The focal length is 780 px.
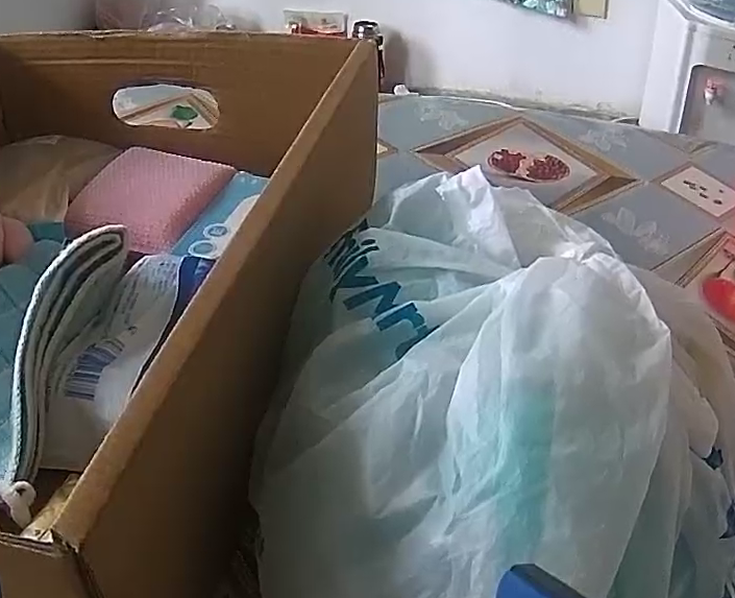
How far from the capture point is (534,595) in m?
0.113

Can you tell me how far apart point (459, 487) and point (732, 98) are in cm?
175.5

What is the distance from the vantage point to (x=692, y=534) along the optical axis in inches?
9.59

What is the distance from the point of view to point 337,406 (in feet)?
0.822

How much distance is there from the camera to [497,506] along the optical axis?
0.201 m

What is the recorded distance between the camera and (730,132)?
1.687 meters

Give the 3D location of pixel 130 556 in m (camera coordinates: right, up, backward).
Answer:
(-0.058, -0.063, -0.180)

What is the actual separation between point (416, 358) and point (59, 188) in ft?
1.110

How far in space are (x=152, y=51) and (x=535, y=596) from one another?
0.482m

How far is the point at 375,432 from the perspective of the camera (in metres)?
0.229

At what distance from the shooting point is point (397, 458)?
0.724 feet

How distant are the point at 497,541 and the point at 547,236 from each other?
164 millimetres

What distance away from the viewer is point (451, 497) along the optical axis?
20.8cm

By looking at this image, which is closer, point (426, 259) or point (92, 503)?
point (92, 503)

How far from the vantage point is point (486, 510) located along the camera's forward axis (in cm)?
20.1

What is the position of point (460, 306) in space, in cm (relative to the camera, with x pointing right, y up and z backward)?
(3.3, -0.2, -28.1)

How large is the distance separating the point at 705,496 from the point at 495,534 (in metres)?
0.097

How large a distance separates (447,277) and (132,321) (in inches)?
5.52

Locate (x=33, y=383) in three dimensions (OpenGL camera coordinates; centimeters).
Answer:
(-13.5, -3.2, -29.7)
